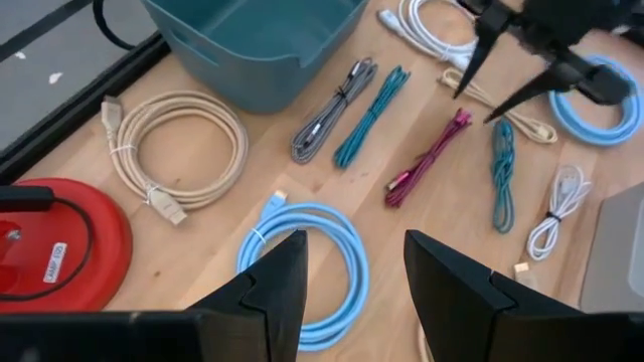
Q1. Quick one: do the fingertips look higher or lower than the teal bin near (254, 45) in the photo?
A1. The fingertips are lower in the photo.

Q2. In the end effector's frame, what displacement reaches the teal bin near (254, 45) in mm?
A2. The teal bin is 103 millimetres to the left, 81 millimetres up and 359 millimetres forward.

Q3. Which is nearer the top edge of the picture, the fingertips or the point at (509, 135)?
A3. The point at (509, 135) is closer to the top edge than the fingertips.

